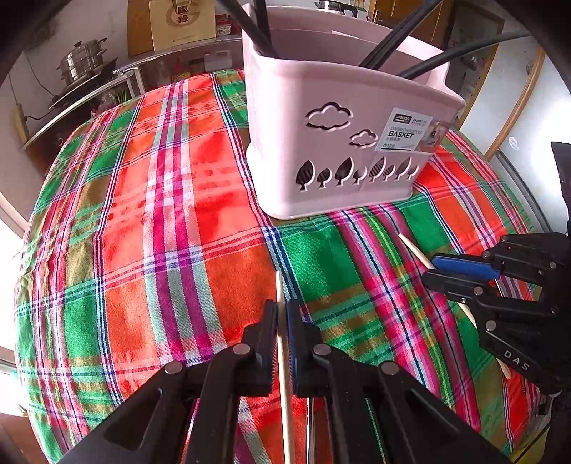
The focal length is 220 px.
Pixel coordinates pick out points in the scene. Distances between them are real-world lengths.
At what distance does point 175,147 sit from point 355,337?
0.766 ft

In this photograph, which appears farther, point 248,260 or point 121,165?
point 121,165

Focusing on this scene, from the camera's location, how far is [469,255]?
12.1cm

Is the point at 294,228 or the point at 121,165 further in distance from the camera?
the point at 121,165

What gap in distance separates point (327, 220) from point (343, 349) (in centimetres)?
9.1

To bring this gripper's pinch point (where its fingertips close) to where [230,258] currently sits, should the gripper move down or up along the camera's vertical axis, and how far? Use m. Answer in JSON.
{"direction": "up", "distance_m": 0.029}

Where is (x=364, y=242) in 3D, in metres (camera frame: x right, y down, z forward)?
(0.058, -0.005, 0.151)

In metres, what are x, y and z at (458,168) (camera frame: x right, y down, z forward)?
(0.246, -0.114, 0.218)

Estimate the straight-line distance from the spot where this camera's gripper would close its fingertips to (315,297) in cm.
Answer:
2.1

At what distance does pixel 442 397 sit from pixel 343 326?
4.01 inches

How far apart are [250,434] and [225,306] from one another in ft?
0.261

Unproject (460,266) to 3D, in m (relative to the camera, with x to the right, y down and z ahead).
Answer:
(0.130, 0.012, 0.122)

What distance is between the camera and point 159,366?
0.102m

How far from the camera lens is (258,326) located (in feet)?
0.319

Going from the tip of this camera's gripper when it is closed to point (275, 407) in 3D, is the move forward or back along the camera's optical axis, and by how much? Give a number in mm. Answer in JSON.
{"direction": "back", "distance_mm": 30}

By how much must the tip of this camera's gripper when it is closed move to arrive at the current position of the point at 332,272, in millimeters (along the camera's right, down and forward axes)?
(32, -20, 9)

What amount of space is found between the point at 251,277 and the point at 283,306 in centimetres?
2.8

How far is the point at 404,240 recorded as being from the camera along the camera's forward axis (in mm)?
155

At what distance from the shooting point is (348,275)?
14.0cm

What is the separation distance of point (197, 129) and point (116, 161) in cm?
10.5

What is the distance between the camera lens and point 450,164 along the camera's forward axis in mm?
219

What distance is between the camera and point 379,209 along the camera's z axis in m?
0.170

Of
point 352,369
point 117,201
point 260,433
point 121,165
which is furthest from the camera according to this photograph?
point 121,165

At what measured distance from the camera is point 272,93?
0.268 feet

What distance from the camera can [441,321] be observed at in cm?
12.6

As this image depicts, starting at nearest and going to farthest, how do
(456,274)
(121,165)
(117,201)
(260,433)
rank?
1. (260,433)
2. (456,274)
3. (117,201)
4. (121,165)

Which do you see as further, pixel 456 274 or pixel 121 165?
pixel 121 165
